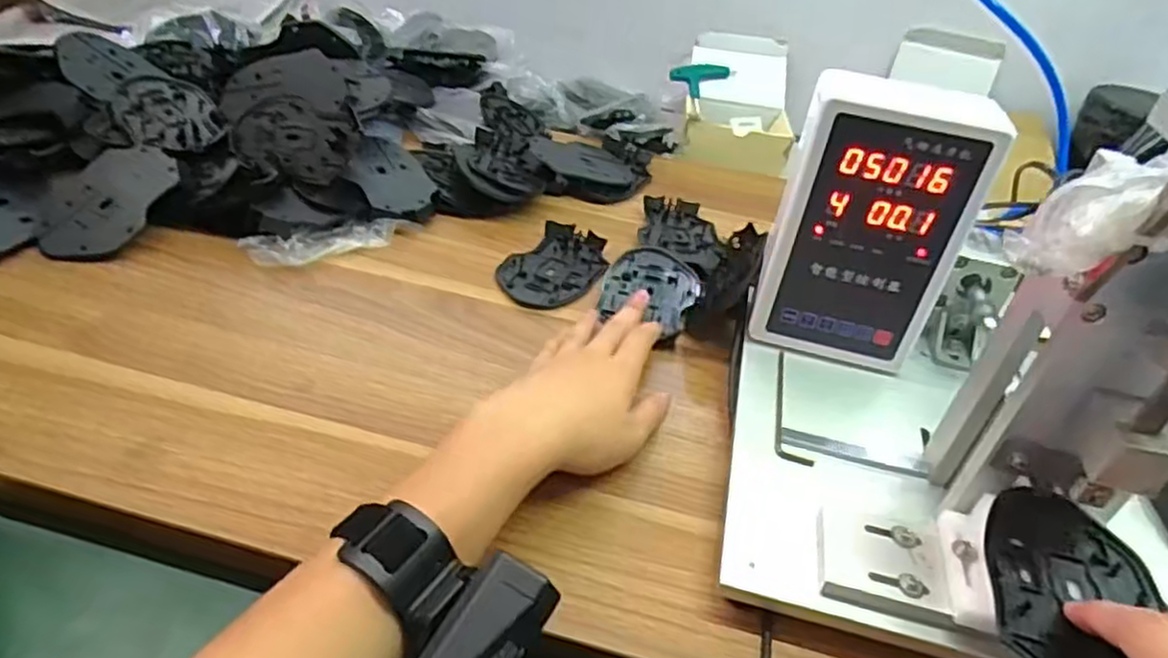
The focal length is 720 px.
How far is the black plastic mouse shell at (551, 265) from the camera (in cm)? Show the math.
Opposite edges: (514, 303), (592, 231)
Physical size ≈ 8.8 cm
Size in the image = √((592 − 514)² + (303 − 231)²) = 106 px
Distance from the camera = focal length × physical size / size in the image = 720 × 8.8 / 106 = 59.8 cm
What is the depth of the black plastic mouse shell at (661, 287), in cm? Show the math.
Opposite edges: (605, 272), (693, 305)
Physical size ≈ 7.7 cm
Size in the image = √((693 − 605)² + (305 − 272)²) = 94 px
Distance from the camera = focal length × physical size / size in the image = 720 × 7.7 / 94 = 59.0 cm
